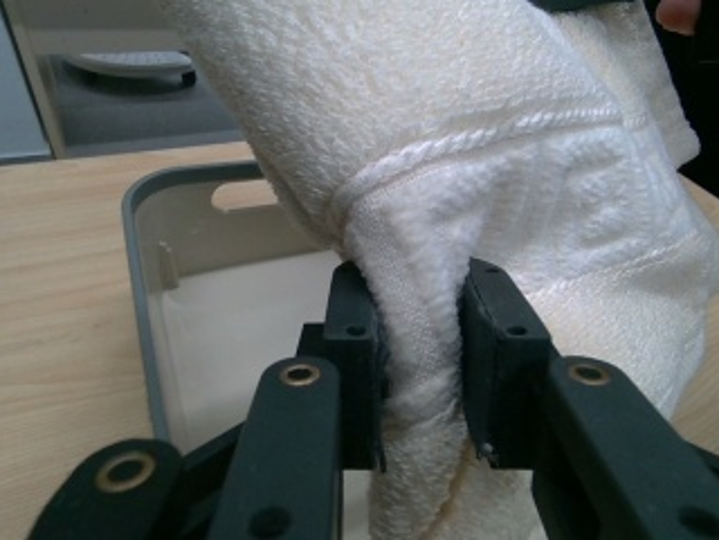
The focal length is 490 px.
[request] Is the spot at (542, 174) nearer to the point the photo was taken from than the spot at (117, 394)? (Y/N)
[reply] Y
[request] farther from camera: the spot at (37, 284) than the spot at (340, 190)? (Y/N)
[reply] Y
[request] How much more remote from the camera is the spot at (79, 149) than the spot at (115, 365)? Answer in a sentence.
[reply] The spot at (79, 149) sits deeper in the scene than the spot at (115, 365), by 114.1 centimeters.
